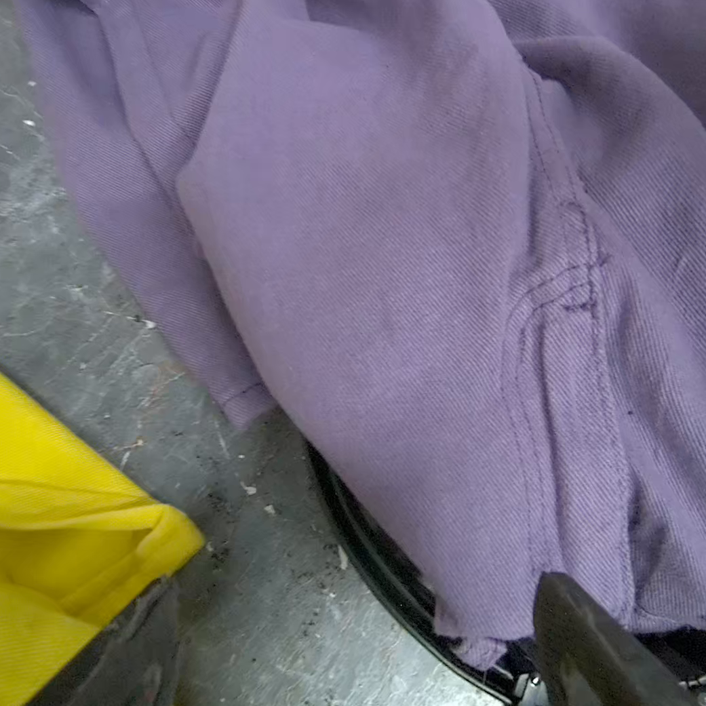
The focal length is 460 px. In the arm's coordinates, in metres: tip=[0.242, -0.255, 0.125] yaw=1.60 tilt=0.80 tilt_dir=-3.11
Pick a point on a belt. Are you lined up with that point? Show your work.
Belt: pixel (369, 564)
Going straight down, the gripper lands at: (359, 565)
Gap right in the picture ≈ 0.004 m
Gap up in the picture ≈ 0.000 m
Picture right, in the arm's axes = (cos(yaw), sin(yaw)) = (cos(1.60), sin(1.60)) = (-0.029, 1.000)
Picture up, in the arm's axes = (-sin(yaw), cos(yaw)) = (-1.000, -0.029)
Move = gap right · picture right + gap up · picture up = 0.004 · (-0.029, 1.000) + 0.000 · (-1.000, -0.029) = (0.000, 0.004) m
Goal = tip + move = (0.242, -0.255) + (0.000, 0.004) = (0.242, -0.251) m
Distance to move = √(0.000² + 0.004²) = 0.004 m
Lined up (within 0.02 m)? 0.004 < 0.02, so yes
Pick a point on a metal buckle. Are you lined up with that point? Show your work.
Metal buckle: pixel (530, 697)
Going straight down, the gripper lands at: (359, 565)
Gap right in the picture ≈ 0.062 m
Gap up in the picture ≈ -0.041 m
Picture right, in the arm's axes = (cos(yaw), sin(yaw)) = (cos(1.60), sin(1.60)) = (-0.029, 1.000)
Picture up, in the arm's axes = (-sin(yaw), cos(yaw)) = (-1.000, -0.029)
Move = gap right · picture right + gap up · picture up = 0.062 · (-0.029, 1.000) + (-0.041) · (-1.000, -0.029) = (0.039, 0.063) m
Goal = tip + move = (0.242, -0.255) + (0.039, 0.063) = (0.281, -0.192) m
Distance to move = √(0.039² + 0.063²) = 0.074 m
Lined up (within 0.02 m)? 0.074 ≥ 0.02, so no
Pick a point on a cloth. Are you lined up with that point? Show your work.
Cloth: pixel (412, 246)
Going straight down, the gripper lands at: (359, 565)
Gap right in the picture ≈ 0.019 m
Gap up in the picture ≈ 0.101 m
Picture right, in the arm's axes = (cos(yaw), sin(yaw)) = (cos(1.60), sin(1.60)) = (-0.029, 1.000)
Picture up, in the arm's axes = (-sin(yaw), cos(yaw)) = (-1.000, -0.029)
Move = gap right · picture right + gap up · picture up = 0.019 · (-0.029, 1.000) + 0.101 · (-1.000, -0.029) = (-0.102, 0.016) m
Goal = tip + move = (0.242, -0.255) + (-0.102, 0.016) = (0.140, -0.239) m
Distance to move = √((-0.102)² + 0.016²) = 0.103 m
Lined up (within 0.02 m)? 0.103 ≥ 0.02, so no
